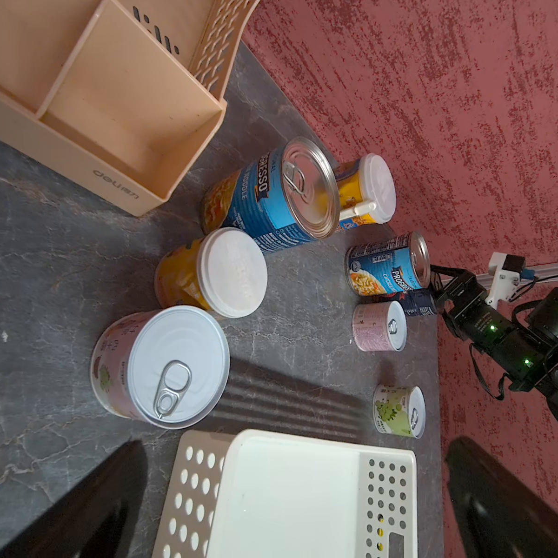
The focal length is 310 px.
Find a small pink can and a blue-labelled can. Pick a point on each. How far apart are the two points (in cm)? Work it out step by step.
Small pink can: at (379, 320), depth ≈ 49.0 cm
Blue-labelled can: at (388, 266), depth ≈ 48.0 cm
Difference in the image plane ≈ 8.0 cm
Depth difference = 49.0 − 48.0 = 1.0 cm
Distance = √(difference in the image plane² + depth difference²) = √(8.0² + 1.0²) = 8.1 cm
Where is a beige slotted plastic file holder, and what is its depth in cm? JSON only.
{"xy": [301, 496], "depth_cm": 36.3}
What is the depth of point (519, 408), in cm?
75.2
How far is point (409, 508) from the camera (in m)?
0.407
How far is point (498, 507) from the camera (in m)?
0.072
